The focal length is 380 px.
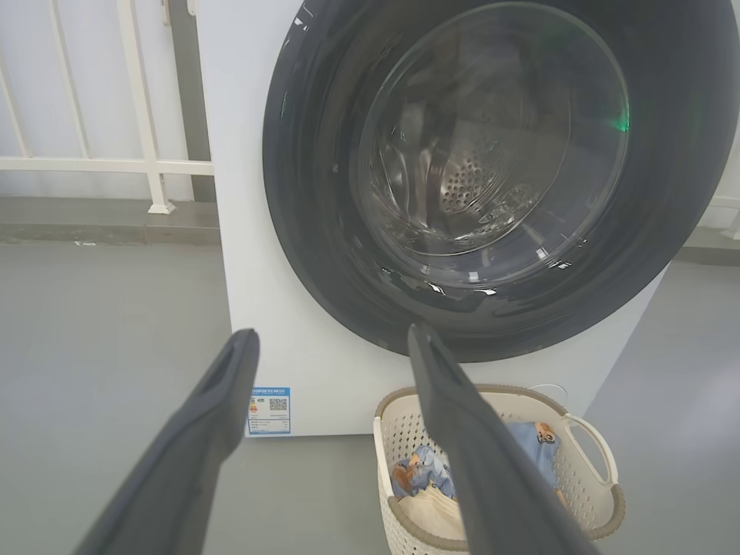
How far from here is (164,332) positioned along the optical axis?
2.787ft

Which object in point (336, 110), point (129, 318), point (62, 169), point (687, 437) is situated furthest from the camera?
point (62, 169)

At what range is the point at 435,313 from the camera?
0.489 metres

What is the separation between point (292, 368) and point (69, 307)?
736 millimetres

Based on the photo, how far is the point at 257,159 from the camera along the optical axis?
1.303ft

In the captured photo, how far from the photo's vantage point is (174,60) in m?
1.125

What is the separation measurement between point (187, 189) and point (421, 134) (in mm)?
1158

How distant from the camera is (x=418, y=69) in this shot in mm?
393

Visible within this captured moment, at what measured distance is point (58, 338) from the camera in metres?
0.791

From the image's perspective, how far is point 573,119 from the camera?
17.61 inches

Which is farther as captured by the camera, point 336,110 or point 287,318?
point 287,318

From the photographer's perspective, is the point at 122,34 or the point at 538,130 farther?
the point at 122,34

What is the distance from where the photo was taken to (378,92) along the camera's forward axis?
1.272 feet

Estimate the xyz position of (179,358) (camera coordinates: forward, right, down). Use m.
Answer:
(0.781, -0.406, 0.175)

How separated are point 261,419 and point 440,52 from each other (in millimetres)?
547

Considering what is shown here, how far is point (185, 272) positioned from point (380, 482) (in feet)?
2.928

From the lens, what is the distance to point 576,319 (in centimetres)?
50.0

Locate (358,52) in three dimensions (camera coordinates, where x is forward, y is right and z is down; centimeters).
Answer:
(35.0, -1.0, -20.2)

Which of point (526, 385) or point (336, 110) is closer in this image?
point (336, 110)

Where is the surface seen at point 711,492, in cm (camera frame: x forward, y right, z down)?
(63.5, 58.4, 36.6)

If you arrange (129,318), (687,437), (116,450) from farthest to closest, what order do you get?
(129,318), (687,437), (116,450)

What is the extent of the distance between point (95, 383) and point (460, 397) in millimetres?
849

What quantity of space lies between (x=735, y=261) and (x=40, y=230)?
2601 millimetres
